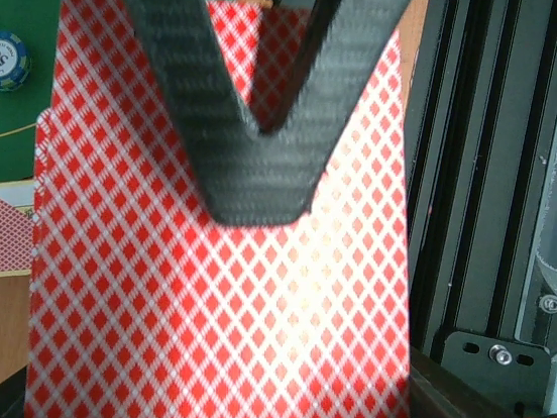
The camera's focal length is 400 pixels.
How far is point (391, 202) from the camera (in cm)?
7.0
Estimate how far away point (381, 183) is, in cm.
7.0
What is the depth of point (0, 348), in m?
0.285
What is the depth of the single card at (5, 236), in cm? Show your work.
Physical span ~ 6.3 cm
Edge pixels: (5, 183), (5, 276)
Span in the image = 276 - 183 = 93 px
Depth = focal length * physical span / span in the image = 400 * 6.3 / 93 = 27.1 cm
